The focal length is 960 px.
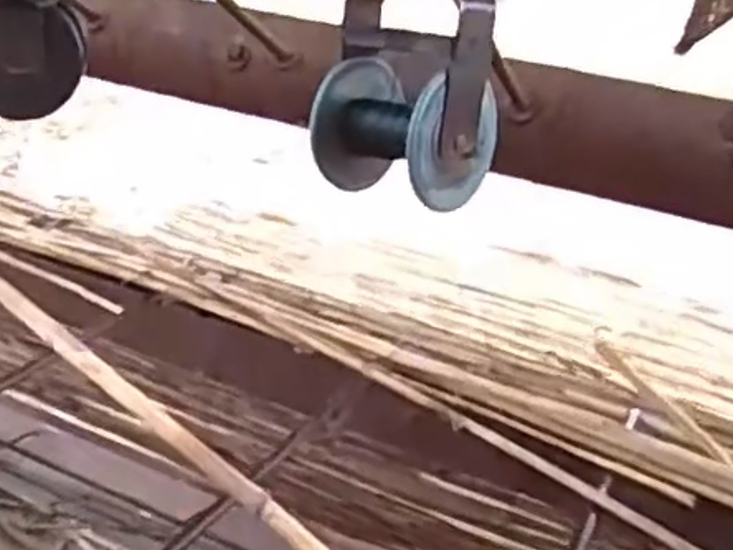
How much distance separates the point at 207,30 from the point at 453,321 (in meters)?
1.732

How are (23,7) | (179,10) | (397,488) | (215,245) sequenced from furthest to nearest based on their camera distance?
1. (215,245)
2. (397,488)
3. (179,10)
4. (23,7)

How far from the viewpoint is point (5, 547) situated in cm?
74.2

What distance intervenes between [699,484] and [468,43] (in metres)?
0.324

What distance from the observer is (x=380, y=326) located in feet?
2.211

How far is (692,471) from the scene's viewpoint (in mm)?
525

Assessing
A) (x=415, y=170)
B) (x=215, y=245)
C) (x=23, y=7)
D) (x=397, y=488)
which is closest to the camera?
(x=415, y=170)

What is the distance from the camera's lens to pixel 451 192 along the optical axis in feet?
1.011

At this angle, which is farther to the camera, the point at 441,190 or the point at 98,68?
the point at 98,68

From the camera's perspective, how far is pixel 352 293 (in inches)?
97.71

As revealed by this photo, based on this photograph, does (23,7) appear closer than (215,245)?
Yes

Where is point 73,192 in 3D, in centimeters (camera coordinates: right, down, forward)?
(-88.4, -24.8, 282.4)

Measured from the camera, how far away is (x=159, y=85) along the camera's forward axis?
66.7 cm

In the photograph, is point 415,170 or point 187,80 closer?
point 415,170

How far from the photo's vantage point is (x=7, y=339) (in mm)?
1010

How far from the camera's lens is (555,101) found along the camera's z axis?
0.561 meters

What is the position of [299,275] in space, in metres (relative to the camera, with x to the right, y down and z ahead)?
(-0.185, -0.001, 2.589)

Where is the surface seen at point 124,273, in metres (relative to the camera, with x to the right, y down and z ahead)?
(-0.166, -0.001, 0.647)

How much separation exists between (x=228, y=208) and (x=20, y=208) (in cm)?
198.7

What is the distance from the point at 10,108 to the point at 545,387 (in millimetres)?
391

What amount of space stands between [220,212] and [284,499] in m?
1.927

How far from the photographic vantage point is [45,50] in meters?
0.355

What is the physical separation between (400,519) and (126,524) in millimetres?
286
